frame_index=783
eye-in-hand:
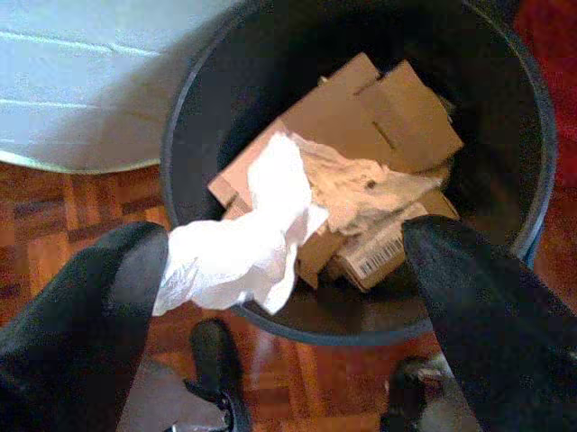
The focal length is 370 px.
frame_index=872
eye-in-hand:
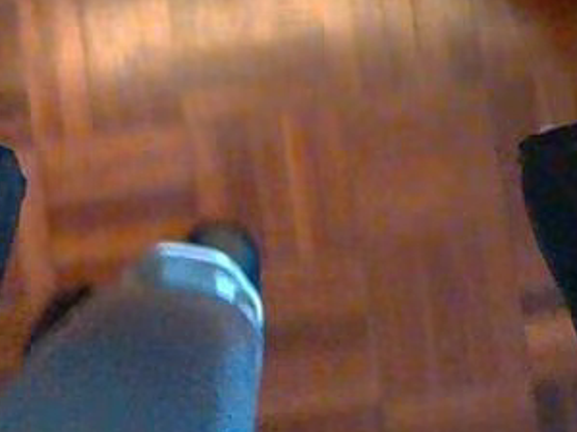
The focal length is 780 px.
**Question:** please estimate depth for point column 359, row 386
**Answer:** 664 mm.

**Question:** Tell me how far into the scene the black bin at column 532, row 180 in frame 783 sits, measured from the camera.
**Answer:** 242 mm.

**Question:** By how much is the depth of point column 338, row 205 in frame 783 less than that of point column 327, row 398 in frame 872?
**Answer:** 293 mm.

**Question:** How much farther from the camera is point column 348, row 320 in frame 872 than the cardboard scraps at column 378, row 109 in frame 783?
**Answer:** 326 mm.

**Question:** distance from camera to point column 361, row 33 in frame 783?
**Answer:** 319 mm.

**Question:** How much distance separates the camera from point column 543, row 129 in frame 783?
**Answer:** 234 mm.

